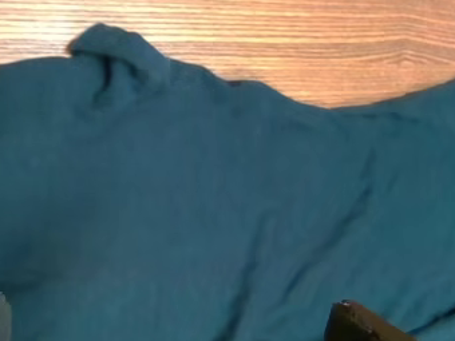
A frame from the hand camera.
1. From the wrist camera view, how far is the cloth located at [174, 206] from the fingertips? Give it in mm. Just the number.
199
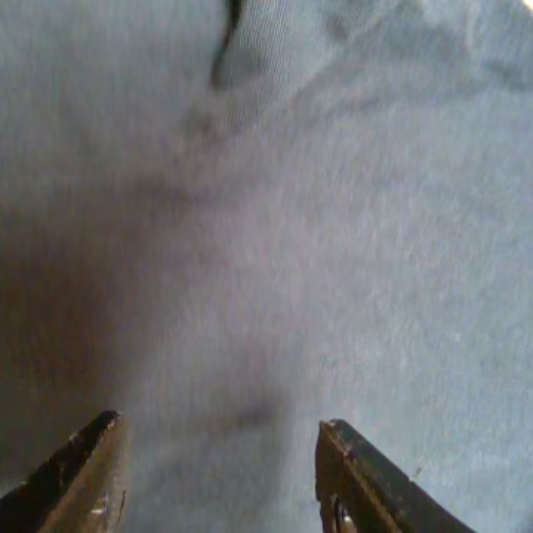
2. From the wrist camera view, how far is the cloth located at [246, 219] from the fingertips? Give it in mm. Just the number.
51
